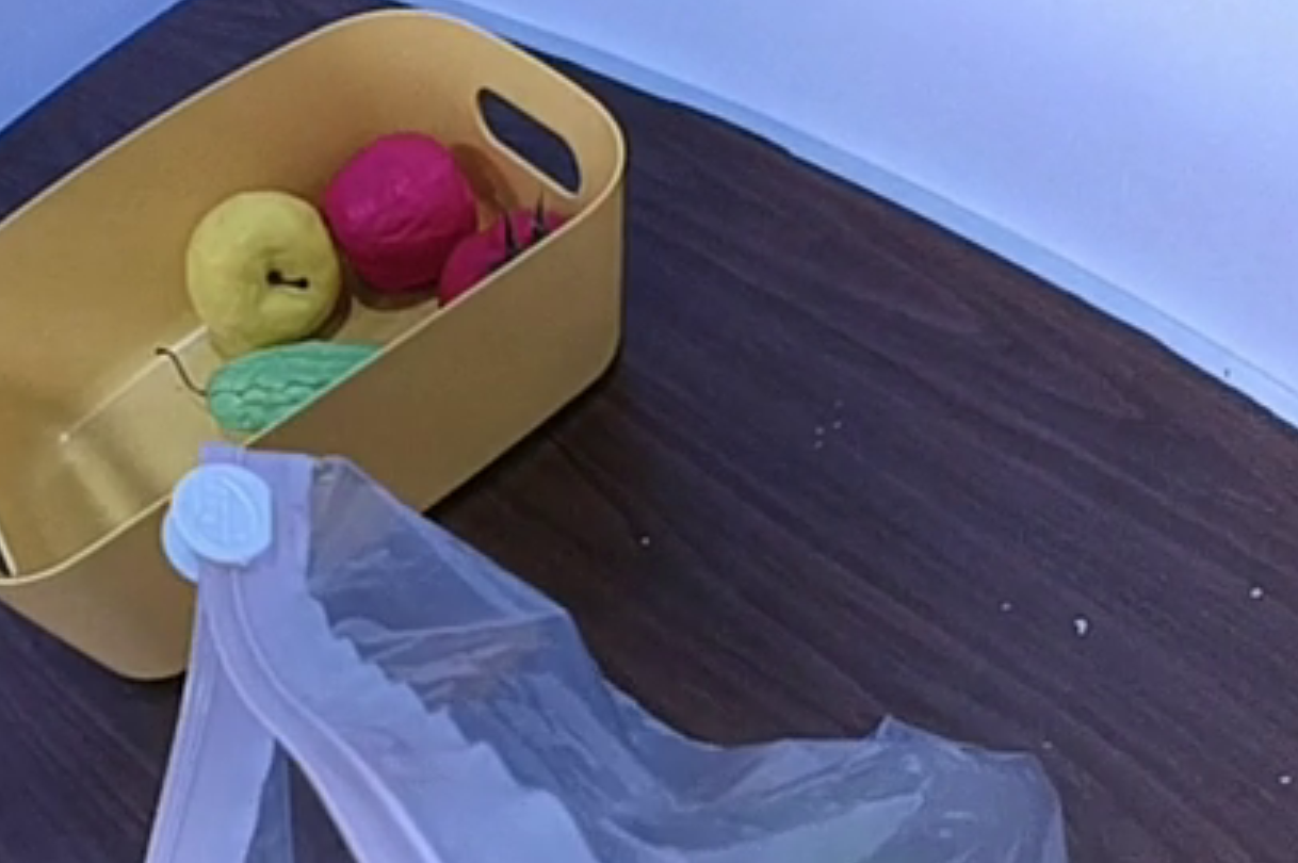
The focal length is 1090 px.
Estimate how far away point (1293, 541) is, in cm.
39.7
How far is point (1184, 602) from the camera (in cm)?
39.3
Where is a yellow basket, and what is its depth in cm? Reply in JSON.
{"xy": [43, 413], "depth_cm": 50.3}
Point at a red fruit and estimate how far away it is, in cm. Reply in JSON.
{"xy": [398, 202], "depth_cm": 48.2}
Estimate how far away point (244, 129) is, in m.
0.490
